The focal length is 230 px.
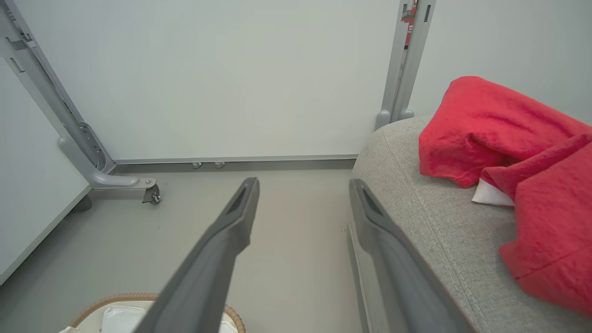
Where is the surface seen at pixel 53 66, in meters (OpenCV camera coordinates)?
(-0.690, -0.281, 0.610)

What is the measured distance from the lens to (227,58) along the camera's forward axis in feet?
1.953

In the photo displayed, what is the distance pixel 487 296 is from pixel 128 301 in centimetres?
49.7

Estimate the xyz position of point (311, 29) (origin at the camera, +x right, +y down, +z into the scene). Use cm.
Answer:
(3.8, -33.0, 55.0)

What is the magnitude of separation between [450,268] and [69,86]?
0.986 metres

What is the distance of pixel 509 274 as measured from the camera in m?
0.184

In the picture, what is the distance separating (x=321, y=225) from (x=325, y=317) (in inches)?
8.99

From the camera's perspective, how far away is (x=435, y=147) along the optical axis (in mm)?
252

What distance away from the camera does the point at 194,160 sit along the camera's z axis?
2.652ft

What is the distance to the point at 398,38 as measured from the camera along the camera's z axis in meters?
0.560

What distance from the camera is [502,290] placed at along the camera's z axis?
17.9 cm

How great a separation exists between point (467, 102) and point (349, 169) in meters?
0.588

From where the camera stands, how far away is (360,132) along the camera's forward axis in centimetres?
72.1

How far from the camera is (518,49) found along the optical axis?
1.829 ft

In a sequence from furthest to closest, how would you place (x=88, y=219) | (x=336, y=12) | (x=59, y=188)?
(x=88, y=219)
(x=59, y=188)
(x=336, y=12)

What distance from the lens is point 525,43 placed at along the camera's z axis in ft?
1.798

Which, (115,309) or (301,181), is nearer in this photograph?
(115,309)

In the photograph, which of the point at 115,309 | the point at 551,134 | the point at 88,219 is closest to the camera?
the point at 551,134

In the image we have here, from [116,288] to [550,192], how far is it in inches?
30.58

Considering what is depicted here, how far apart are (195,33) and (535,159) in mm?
670

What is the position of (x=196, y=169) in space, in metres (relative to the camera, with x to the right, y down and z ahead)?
(-0.381, 0.016, 0.875)

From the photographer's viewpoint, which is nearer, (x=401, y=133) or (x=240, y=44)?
(x=401, y=133)

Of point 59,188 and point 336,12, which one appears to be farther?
point 59,188
